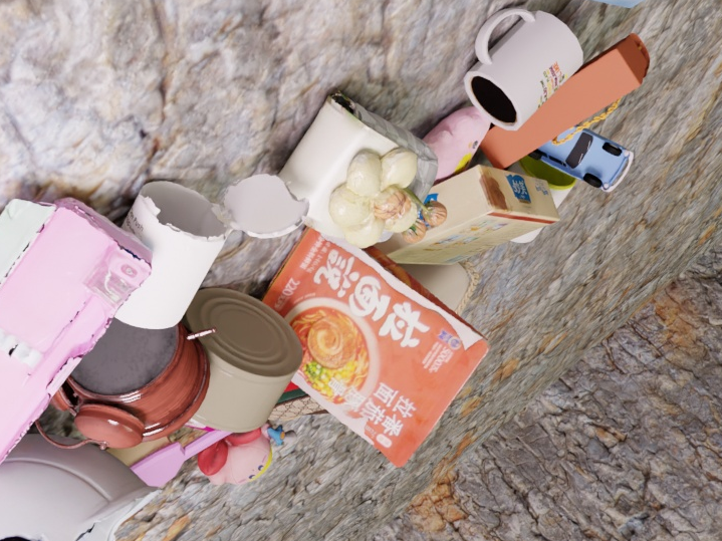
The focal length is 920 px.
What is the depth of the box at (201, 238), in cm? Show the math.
Opposite edges: (115, 315), (283, 182)
Real size: about 17.1 cm
Apparent size = sqrt((283 - 115)^2 + (315 - 182)^2) = 214 px
Distance from the camera = focal length * real size / apparent size = 920 * 17.1 / 214 = 73.5 cm
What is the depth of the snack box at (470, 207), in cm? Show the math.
Opposite edges: (381, 251), (547, 182)
Real size: about 20.4 cm
Apparent size = sqrt((547 - 381)^2 + (251 - 182)^2) = 180 px
Distance from the camera = focal length * real size / apparent size = 920 * 20.4 / 180 = 104.3 cm
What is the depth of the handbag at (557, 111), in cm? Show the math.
Opposite edges: (486, 158), (648, 52)
Real size: about 20.8 cm
Apparent size = sqrt((648 - 486)^2 + (158 - 52)^2) = 194 px
Distance from the camera = focal length * real size / apparent size = 920 * 20.8 / 194 = 98.6 cm
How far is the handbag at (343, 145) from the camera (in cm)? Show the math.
Opposite edges: (309, 126), (424, 198)
Real size: about 12.2 cm
Apparent size = sqrt((424 - 309)^2 + (198 - 126)^2) = 136 px
Distance from the camera = focal length * real size / apparent size = 920 * 12.2 / 136 = 82.5 cm
